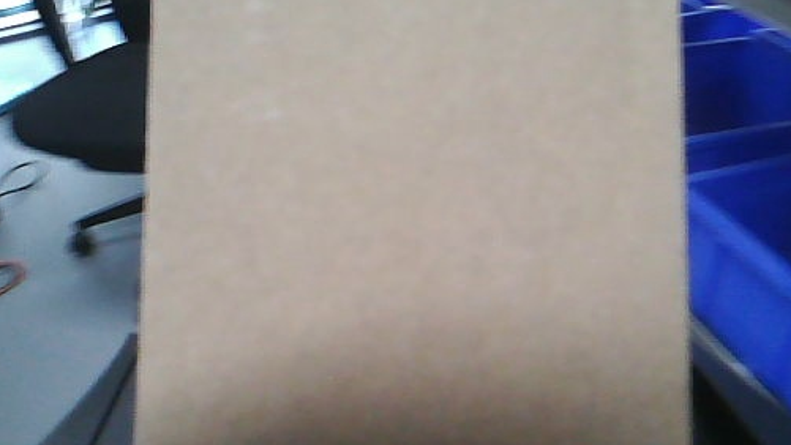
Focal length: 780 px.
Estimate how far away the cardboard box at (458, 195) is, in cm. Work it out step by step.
Physical span ≈ 5.1 cm
Endpoints: (147, 195), (684, 195)
Span in pixels = 684 - 147 = 537 px
Depth = focal length · physical span / span in pixels = 780 · 5.1 / 537 = 7.4 cm
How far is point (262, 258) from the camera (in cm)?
7.4
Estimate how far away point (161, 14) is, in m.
0.07
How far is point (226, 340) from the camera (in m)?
0.07
